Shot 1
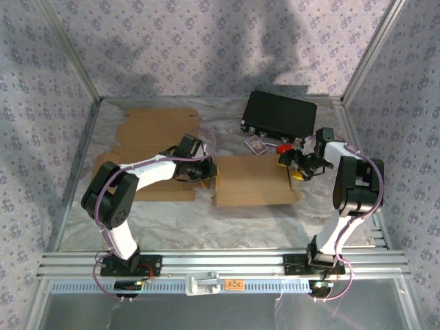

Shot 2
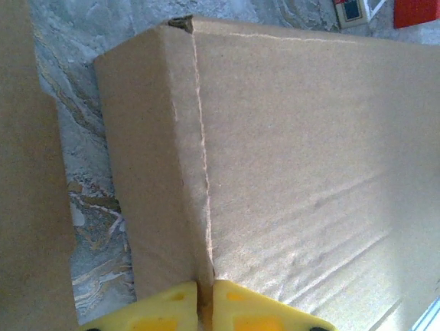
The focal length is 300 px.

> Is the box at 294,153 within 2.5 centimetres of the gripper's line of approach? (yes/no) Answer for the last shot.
No
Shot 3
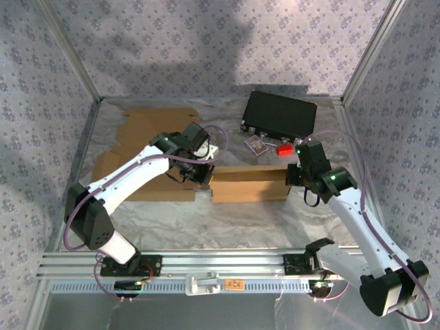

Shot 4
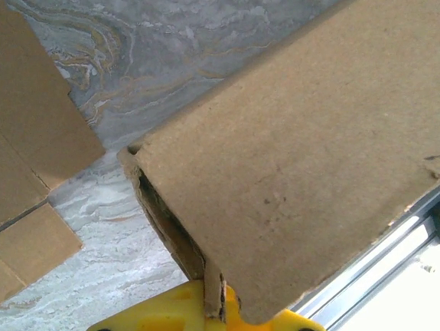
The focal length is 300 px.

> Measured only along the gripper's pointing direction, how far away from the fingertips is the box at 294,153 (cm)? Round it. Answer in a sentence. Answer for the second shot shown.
The axial distance from the jaws to the box at 294,153 is 4 centimetres.
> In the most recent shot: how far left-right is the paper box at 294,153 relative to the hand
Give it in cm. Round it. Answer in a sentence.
Lining my fingers up with the paper box at 294,153 takes a sideways move of 2 centimetres right.
